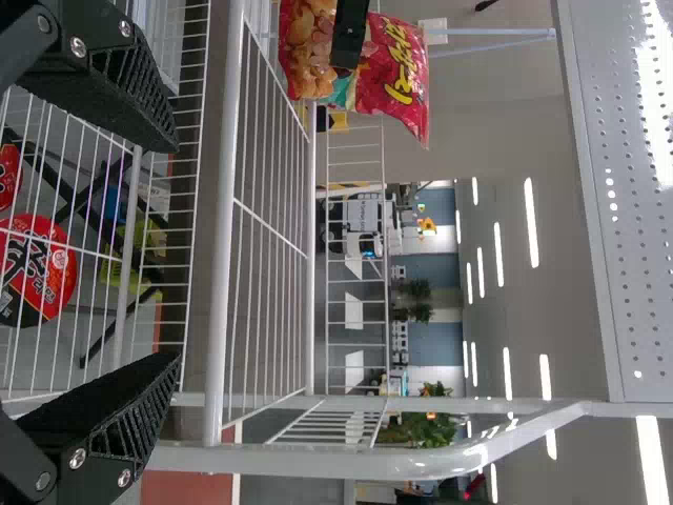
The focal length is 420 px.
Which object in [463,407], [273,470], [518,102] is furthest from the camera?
[518,102]

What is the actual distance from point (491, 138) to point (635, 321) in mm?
1566

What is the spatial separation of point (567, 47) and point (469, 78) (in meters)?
1.185

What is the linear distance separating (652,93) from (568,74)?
0.335ft

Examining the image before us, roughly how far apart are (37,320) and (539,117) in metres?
1.796

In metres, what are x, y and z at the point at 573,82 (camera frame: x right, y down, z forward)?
(0.302, -0.219, 0.534)

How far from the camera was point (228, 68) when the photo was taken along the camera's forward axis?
1.059 feet

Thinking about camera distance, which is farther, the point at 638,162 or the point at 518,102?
the point at 518,102

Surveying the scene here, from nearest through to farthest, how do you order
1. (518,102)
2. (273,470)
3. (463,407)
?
(273,470)
(463,407)
(518,102)

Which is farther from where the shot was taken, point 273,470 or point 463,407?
point 463,407

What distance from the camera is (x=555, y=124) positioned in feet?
5.744

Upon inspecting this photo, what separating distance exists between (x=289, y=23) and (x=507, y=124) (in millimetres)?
1530

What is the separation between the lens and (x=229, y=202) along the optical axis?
1.001 feet

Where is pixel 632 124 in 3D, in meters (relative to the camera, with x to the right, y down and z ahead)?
(0.364, -0.157, 0.513)

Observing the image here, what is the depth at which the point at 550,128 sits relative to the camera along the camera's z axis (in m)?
1.791

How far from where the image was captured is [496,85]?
63.32 inches

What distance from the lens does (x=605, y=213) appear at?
496mm

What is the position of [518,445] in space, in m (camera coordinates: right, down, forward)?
(0.132, 0.146, 0.306)

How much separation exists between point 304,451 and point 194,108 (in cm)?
55.3

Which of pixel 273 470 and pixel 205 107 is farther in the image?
pixel 205 107

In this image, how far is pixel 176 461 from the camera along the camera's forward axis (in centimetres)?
25.8

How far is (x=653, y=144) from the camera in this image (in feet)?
1.655

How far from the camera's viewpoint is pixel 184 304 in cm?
57.0
